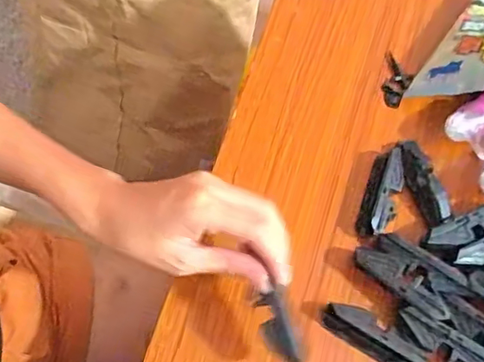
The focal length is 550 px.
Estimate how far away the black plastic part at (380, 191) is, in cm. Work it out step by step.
Opposite edges: (397, 145), (368, 238)
Physical size ≈ 7.2 cm
Size in the image = √((397 − 368)² + (238 − 145)²) = 97 px
Depth = focal length × physical size / size in the image = 550 × 7.2 / 97 = 40.8 cm
